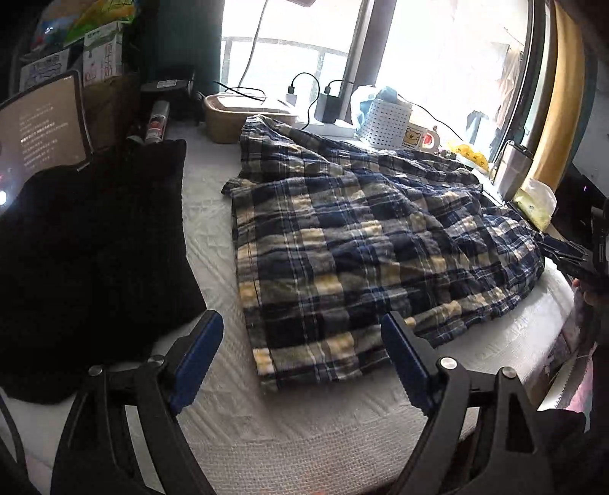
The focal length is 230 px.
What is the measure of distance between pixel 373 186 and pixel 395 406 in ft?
0.615

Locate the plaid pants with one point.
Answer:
[365,244]

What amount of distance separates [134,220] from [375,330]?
19.2 cm

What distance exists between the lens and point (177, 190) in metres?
0.193

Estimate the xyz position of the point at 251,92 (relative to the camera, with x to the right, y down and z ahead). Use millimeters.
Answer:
(-99, -317, 385)

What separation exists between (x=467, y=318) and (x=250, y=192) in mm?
219

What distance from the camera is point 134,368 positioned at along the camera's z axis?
9.8 cm

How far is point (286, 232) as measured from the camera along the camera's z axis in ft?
0.546

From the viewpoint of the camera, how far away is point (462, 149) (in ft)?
1.645

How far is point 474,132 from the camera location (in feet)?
4.452

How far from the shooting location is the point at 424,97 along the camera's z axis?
66.27 inches

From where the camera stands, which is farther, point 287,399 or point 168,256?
point 168,256

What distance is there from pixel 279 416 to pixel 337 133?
521 millimetres

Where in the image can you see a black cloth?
[91, 259]

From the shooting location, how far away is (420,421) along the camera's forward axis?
0.341 feet

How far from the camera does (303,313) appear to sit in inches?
5.12

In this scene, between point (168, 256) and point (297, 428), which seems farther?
point (168, 256)

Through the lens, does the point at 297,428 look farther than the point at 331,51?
No

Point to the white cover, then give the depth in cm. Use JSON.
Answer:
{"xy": [305, 427], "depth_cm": 9.8}

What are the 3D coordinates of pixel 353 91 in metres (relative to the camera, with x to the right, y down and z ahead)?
(0.136, -0.410, 0.492)
